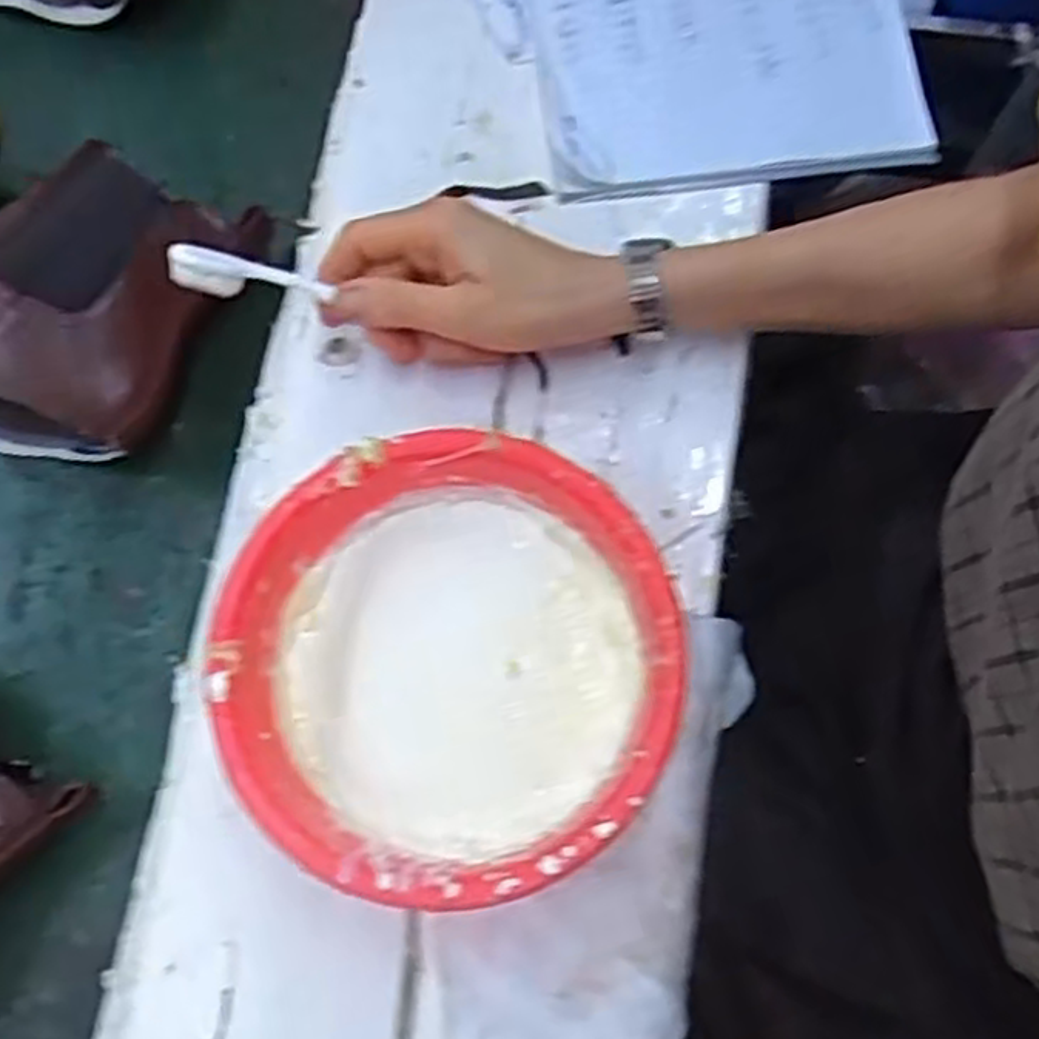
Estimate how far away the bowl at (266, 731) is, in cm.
46.1
